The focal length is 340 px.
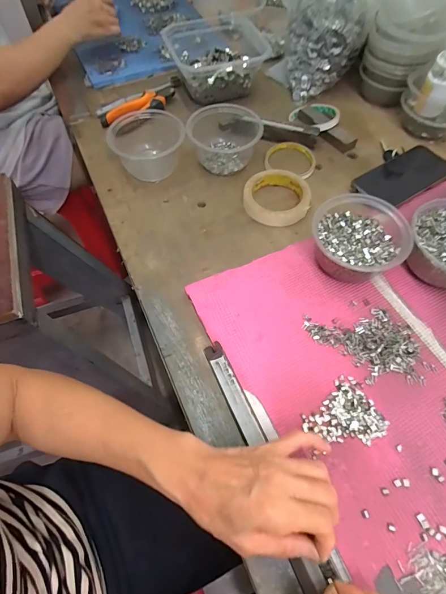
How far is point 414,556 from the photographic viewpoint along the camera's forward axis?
0.298 meters

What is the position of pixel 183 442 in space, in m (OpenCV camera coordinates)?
(-0.035, 0.129, 0.301)

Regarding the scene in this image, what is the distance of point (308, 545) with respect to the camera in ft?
0.888

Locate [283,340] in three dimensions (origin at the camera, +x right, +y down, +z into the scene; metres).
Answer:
(0.071, 0.052, 0.402)

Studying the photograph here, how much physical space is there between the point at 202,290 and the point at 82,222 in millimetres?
763

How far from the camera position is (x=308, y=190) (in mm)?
503

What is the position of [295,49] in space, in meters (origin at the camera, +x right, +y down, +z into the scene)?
(0.134, -0.459, 0.632)

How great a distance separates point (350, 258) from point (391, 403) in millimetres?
167

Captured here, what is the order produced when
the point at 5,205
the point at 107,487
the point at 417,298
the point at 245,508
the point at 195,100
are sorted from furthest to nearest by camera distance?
1. the point at 195,100
2. the point at 5,205
3. the point at 107,487
4. the point at 417,298
5. the point at 245,508

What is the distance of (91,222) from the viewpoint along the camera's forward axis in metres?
1.054

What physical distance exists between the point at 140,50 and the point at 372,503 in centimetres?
88.1

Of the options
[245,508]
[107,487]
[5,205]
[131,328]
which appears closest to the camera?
[245,508]

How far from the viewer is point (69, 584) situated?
0.343m

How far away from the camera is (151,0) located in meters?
0.861

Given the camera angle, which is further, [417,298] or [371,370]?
[417,298]

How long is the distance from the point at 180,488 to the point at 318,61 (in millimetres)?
701

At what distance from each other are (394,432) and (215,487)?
19.8 cm

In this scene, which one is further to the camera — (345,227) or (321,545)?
(345,227)

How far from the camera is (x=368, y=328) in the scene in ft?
1.320

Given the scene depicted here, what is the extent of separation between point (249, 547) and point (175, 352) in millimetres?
205

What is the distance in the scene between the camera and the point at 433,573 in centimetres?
29.1

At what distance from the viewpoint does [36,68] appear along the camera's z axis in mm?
623

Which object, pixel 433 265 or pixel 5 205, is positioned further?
pixel 5 205
